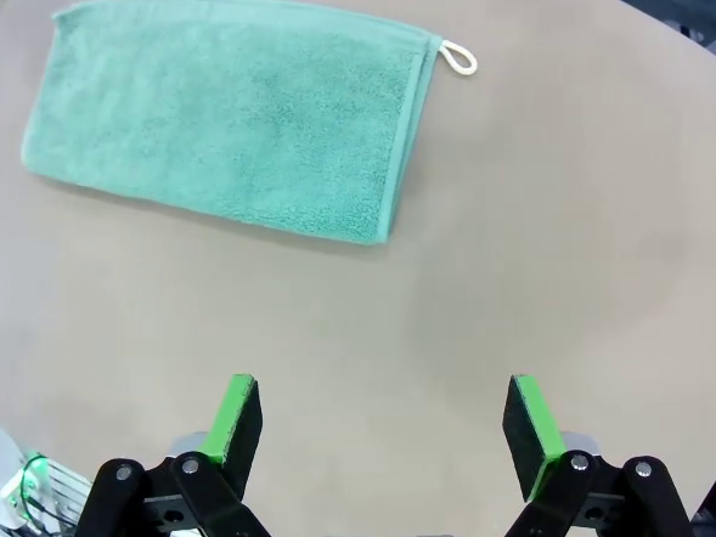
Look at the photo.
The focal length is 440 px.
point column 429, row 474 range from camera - 35.7 centimeters.
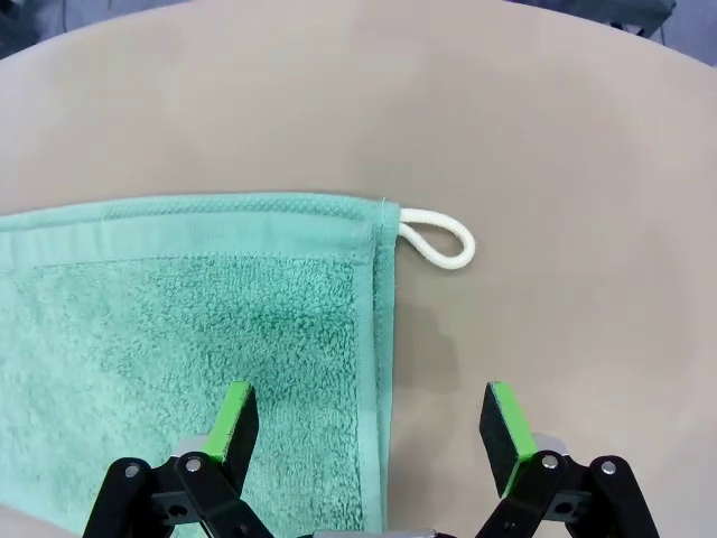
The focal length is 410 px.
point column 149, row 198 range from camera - 15.0 centimeters.
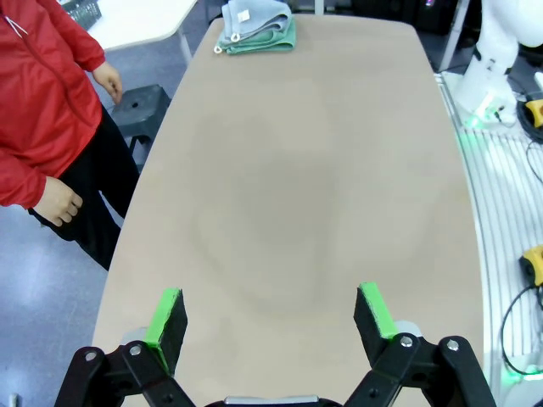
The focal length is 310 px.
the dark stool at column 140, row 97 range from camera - 138.0 centimeters.
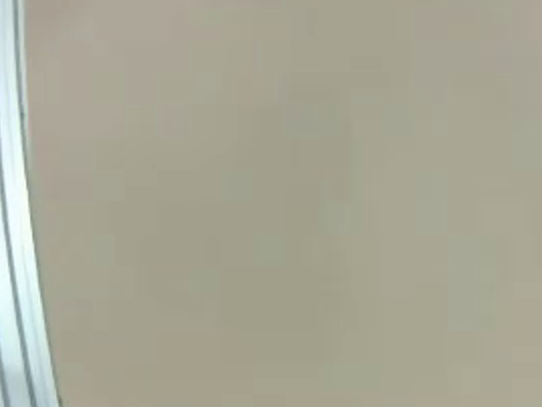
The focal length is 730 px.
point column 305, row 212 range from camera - 61.5 centimeters.
